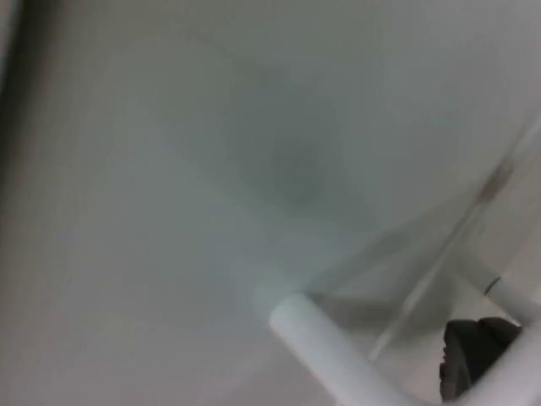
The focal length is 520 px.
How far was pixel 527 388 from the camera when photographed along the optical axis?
3.39 inches

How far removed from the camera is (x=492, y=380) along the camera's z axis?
0.089m

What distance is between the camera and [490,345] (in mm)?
102
